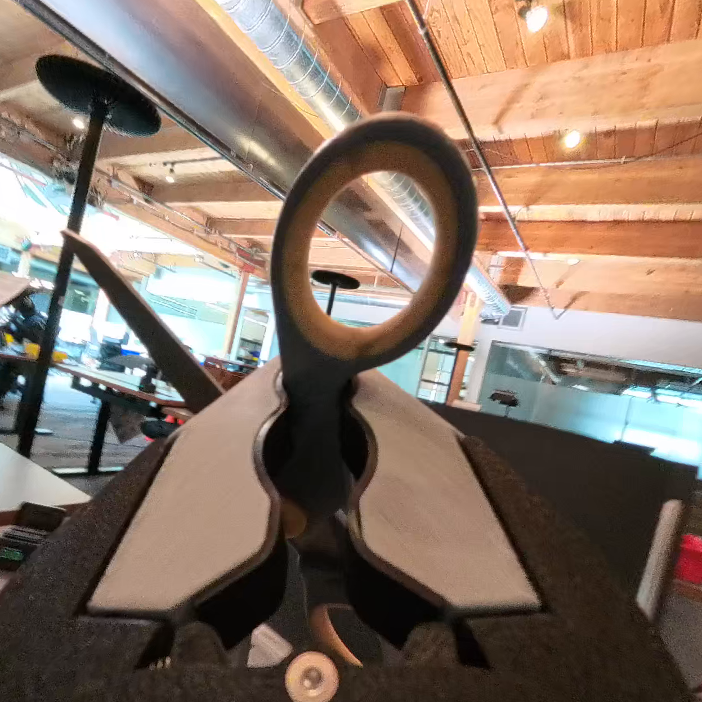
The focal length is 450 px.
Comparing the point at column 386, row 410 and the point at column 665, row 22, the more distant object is the point at column 665, row 22.
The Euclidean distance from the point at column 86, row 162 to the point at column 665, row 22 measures 312 centimetres.
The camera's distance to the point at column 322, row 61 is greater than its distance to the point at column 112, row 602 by 252 centimetres.
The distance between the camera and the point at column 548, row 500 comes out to 38 centimetres.
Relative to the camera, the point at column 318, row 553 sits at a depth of 13 centimetres.
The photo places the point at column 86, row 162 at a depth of 165 centimetres.
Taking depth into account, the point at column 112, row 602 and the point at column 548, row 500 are 39 centimetres apart.
